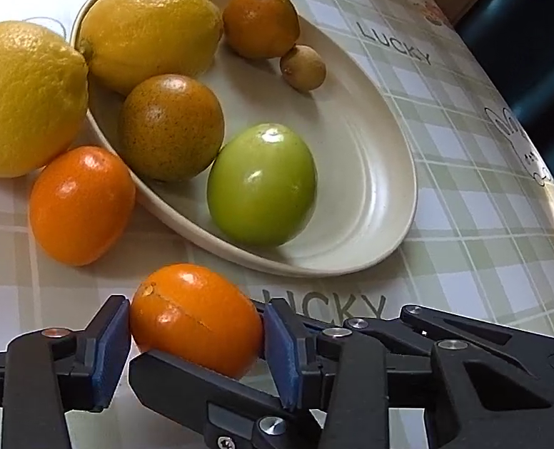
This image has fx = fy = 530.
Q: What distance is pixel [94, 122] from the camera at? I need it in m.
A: about 0.188 m
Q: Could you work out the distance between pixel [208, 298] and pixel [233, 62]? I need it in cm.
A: about 18.6 cm
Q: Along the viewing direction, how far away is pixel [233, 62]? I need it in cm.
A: about 29.6 cm
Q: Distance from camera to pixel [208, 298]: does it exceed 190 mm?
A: no
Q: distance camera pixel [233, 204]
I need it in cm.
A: about 20.3 cm
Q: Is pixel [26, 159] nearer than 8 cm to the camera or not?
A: no
